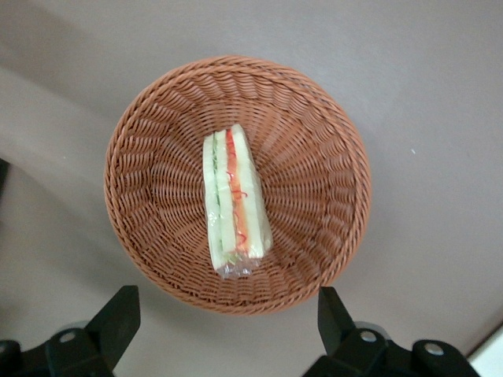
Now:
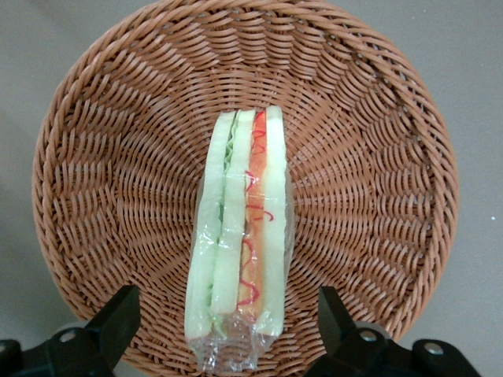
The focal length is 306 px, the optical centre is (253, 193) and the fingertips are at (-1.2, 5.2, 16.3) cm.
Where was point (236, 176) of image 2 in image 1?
[222, 176]
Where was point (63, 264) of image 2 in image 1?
[139, 256]
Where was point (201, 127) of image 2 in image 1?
[196, 149]
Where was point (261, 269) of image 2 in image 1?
[245, 224]
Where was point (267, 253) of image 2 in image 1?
[247, 216]
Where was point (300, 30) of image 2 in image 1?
[235, 75]
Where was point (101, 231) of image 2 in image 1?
[155, 231]
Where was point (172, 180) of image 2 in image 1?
[189, 187]
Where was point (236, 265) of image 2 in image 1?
[231, 226]
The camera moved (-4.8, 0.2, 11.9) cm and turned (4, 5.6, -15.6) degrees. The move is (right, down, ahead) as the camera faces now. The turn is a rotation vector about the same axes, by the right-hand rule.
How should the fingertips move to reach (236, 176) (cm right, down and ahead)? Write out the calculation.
Match in image 1: (222, 176)
Lens distortion: small
Without the rotation = (222, 176) rotated by (-4, -5.6, 15.6) degrees = (195, 185)
Parallax in x = 195 - 236 = -41 px
Pixels from centre = 195 - 253 = -58 px
Depth = (focal length * move right - pixels from centre * move ahead) / parallax = (306 * (-4.8) - (-58) * 11.9) / (-41) = (-1468.8 - (-690.2)) / (-41) = -778.6 / (-41) = 19.0 cm
Right of the camera = (x - centre x) * depth / focal length = (236 - 253) * 19.0 / 306 = -1.1 cm
Down from the camera = (y - centre y) * depth / focal length = (176 - 193) * 19.0 / 306 = -1.1 cm
Offset = (right, down, depth) - fingertips = (-1.1, -1.1, 19.0) - (-1.2, 5.2, 16.3) = (0.1, -6.3, 2.7) cm
Would the fingertips close on that exact spot? no
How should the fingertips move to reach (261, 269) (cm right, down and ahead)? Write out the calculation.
Match in image 1: (245, 224)
Lens distortion: small
Without the rotation = (245, 224) rotated by (-4, -5.6, 15.6) degrees = (204, 238)
Parallax in x = 204 - 261 = -57 px
Pixels from centre = 204 - 253 = -49 px
Depth = (focal length * move right - pixels from centre * move ahead) / parallax = (306 * (-4.8) - (-49) * 11.9) / (-57) = (-1468.8 - (-583.1)) / (-57) = -885.7 / (-57) = 15.5 cm
Right of the camera = (x - centre x) * depth / focal length = (261 - 253) * 15.5 / 306 = 0.4 cm
Down from the camera = (y - centre y) * depth / focal length = (269 - 193) * 15.5 / 306 = 3.8 cm
Offset = (right, down, depth) - fingertips = (0.4, 3.8, 15.5) - (-1.2, 5.2, 16.3) = (1.6, -1.4, -0.8) cm
Would the fingertips close on that exact spot? maybe
